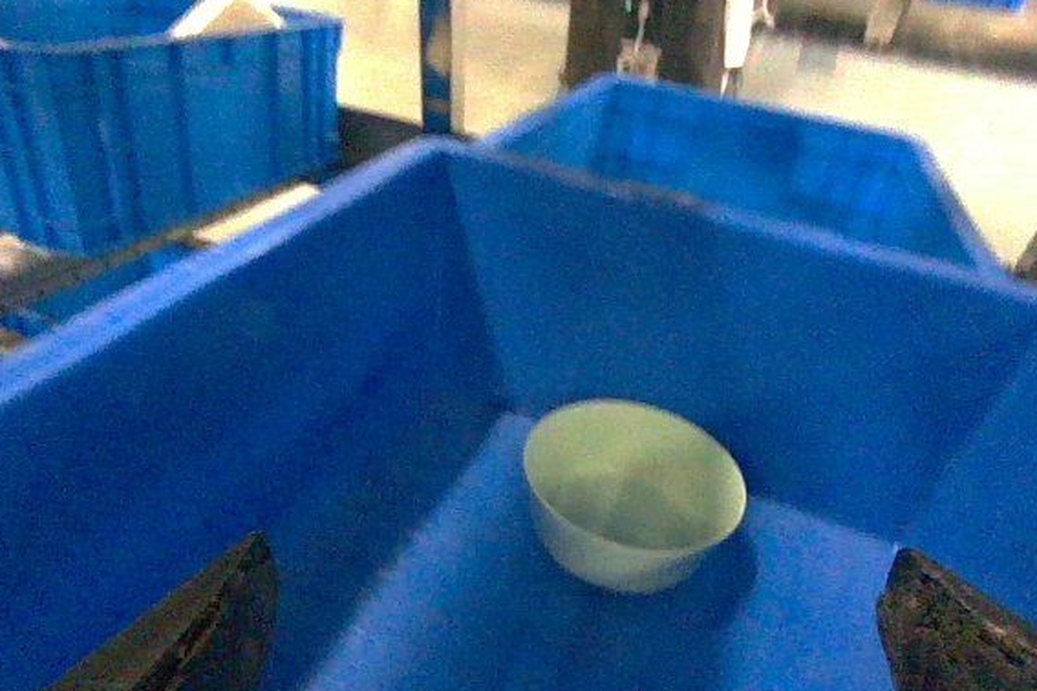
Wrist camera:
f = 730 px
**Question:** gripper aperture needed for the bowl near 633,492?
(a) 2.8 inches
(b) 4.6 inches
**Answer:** b

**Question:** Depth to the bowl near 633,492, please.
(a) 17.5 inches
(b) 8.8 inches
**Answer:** a

